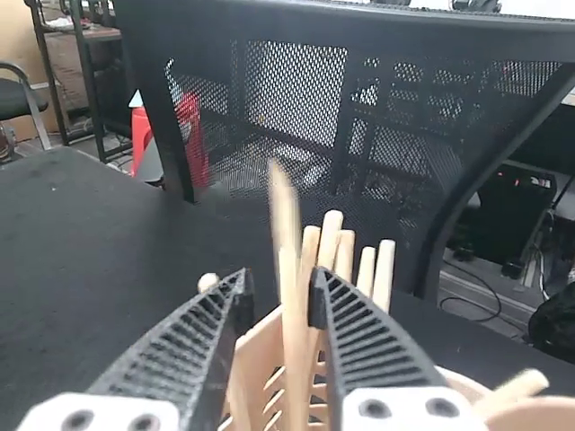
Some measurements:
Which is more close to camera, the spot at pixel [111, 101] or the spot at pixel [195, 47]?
the spot at pixel [195, 47]
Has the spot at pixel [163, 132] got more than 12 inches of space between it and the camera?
yes
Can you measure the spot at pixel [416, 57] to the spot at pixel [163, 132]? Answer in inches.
about 11.6 inches
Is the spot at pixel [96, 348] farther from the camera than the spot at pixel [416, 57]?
no
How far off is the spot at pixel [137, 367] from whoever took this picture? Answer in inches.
about 3.4 inches
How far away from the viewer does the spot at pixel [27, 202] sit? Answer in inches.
about 18.9 inches
